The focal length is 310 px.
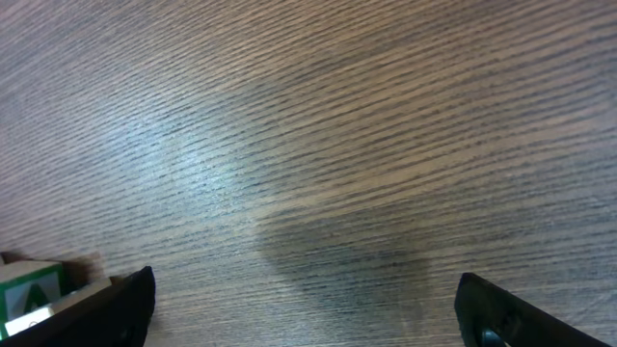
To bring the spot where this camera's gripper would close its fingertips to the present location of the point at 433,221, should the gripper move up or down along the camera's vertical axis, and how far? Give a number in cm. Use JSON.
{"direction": "up", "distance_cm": 1.8}

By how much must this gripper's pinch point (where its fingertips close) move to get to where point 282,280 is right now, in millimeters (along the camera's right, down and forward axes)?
(-9, 9, 33)

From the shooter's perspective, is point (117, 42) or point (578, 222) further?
point (117, 42)

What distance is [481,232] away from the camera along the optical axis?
106 mm

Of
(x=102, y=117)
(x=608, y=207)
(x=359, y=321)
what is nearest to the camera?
(x=608, y=207)

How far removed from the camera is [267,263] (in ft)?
0.423

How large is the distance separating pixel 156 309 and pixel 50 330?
0.096 m

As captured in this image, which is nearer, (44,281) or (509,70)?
(509,70)

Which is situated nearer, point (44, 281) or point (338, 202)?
point (338, 202)

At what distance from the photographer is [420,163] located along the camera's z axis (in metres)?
0.110

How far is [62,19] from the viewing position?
0.147 metres

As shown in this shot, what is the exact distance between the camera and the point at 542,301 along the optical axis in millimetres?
103

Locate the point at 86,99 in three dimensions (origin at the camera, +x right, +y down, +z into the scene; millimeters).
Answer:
(-104, -35, 147)

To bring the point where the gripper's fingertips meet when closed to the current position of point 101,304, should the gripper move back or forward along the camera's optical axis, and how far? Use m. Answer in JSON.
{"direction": "back", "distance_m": 0.023}

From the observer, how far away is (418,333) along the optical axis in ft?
0.378

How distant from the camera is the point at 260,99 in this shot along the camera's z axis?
0.123 meters

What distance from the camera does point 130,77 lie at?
0.457 feet

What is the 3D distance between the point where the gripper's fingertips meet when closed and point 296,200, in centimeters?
3.7

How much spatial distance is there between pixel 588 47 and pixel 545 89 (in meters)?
0.016

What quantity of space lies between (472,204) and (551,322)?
0.047 metres

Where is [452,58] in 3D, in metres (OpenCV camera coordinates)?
(0.049, -0.038, 0.104)

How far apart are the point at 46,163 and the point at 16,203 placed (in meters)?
0.033

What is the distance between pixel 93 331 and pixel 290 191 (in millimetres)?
74

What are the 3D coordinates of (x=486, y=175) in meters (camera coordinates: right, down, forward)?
(0.061, 0.001, 0.104)

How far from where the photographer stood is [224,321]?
0.137 meters

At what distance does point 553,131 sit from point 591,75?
1.9 centimetres

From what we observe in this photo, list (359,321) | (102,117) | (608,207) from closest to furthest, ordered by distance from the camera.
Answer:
(608,207), (359,321), (102,117)
